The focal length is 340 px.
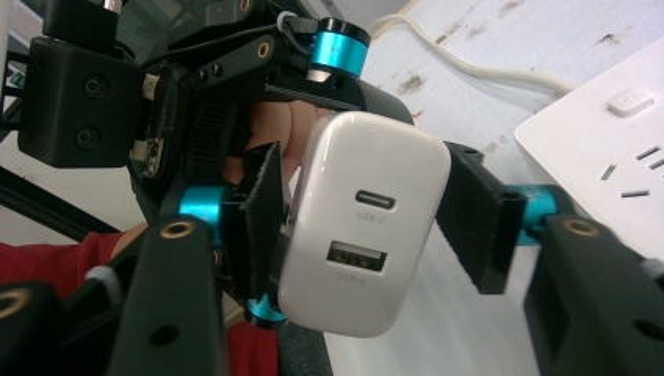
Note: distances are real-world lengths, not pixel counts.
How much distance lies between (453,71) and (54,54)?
0.288 meters

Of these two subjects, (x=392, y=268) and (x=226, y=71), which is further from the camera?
(x=226, y=71)

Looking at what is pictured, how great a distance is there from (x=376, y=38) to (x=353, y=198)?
463mm

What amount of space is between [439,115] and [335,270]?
0.226 meters

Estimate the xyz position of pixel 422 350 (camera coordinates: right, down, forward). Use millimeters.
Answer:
(46, 83, 174)

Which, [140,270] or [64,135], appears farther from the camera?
[64,135]

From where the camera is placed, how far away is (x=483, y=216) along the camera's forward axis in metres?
0.084

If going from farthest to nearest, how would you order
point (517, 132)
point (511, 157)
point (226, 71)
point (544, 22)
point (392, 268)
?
point (544, 22) > point (511, 157) > point (517, 132) > point (226, 71) > point (392, 268)

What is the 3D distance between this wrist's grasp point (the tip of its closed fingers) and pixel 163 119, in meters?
0.088

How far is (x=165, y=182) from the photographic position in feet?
0.478

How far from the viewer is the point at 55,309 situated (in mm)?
57

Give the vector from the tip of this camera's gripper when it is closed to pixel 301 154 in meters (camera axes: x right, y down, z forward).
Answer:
(-0.026, -0.025, 0.080)

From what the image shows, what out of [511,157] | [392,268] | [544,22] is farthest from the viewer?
[544,22]

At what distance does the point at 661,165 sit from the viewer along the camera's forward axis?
0.127 m

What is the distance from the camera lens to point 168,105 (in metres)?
0.138

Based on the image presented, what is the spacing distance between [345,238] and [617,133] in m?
0.136

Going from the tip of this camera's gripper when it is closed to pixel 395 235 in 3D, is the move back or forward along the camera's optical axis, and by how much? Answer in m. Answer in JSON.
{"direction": "back", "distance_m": 0.023}

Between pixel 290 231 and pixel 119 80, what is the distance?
0.101 m

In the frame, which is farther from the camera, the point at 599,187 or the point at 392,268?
the point at 599,187

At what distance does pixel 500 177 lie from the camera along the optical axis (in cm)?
20.6

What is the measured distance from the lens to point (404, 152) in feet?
0.282

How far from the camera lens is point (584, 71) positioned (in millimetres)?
213

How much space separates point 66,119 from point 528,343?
205mm

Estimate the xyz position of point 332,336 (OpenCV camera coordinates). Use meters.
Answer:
(0.001, 0.095, 0.217)

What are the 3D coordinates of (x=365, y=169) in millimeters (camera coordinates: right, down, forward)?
(9, -4, 86)

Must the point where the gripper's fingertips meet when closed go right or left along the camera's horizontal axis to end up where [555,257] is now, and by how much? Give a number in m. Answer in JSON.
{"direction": "right", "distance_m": 0.036}

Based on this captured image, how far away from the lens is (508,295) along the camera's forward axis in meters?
0.162
